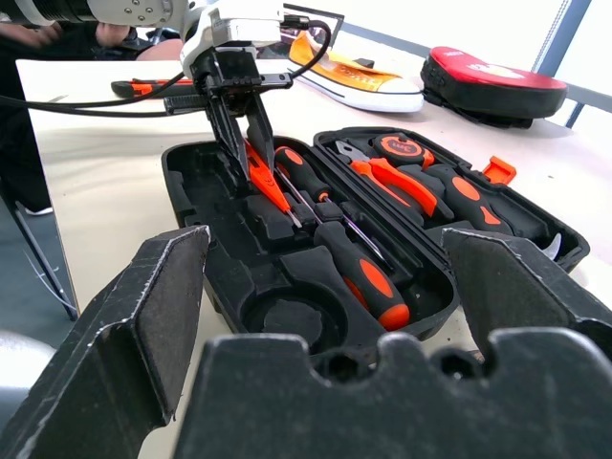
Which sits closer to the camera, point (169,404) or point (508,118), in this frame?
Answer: point (169,404)
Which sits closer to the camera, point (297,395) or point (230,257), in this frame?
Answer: point (297,395)
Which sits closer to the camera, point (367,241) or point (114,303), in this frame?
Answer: point (114,303)
